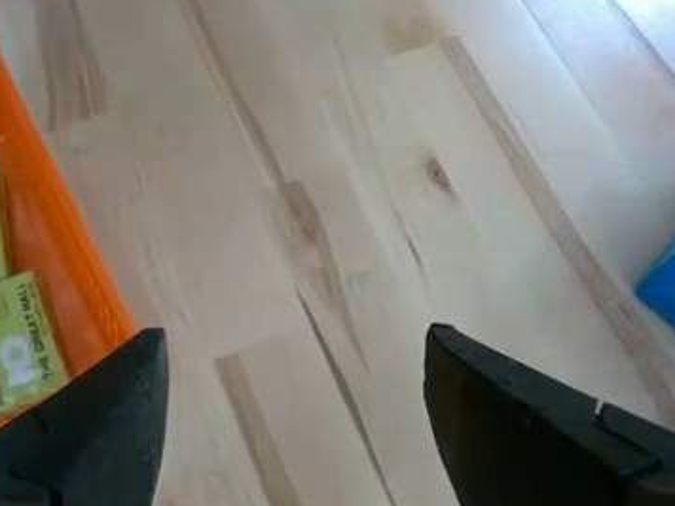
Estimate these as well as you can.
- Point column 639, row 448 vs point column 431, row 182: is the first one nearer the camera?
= Yes
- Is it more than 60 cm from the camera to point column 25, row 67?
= No
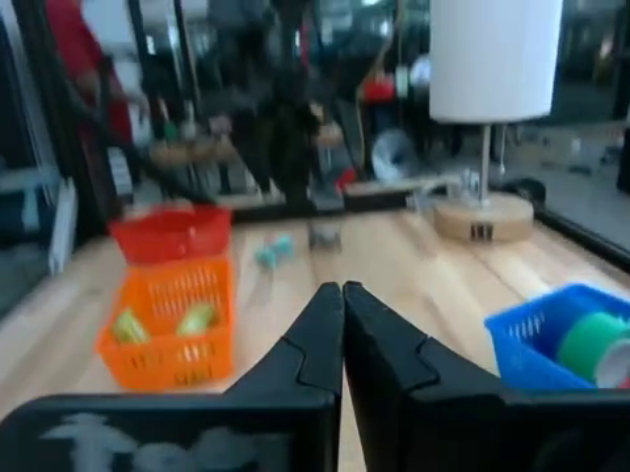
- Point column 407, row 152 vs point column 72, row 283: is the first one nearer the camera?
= No
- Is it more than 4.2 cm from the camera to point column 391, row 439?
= Yes
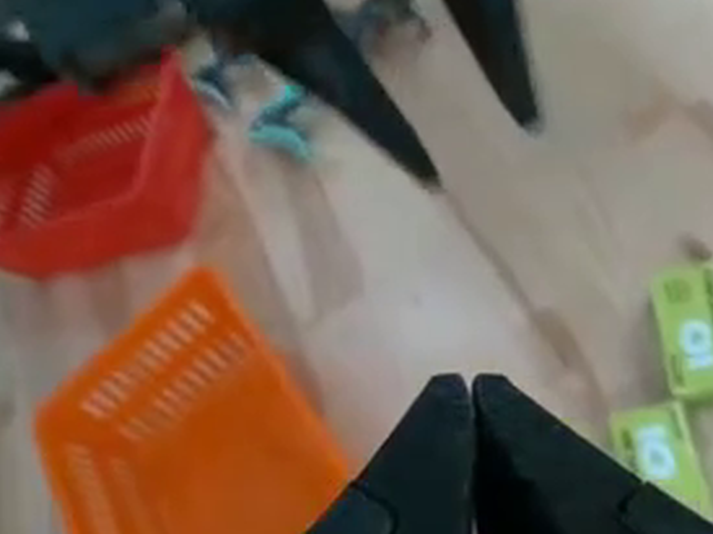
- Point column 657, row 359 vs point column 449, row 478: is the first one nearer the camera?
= No
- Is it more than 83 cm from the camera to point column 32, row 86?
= No
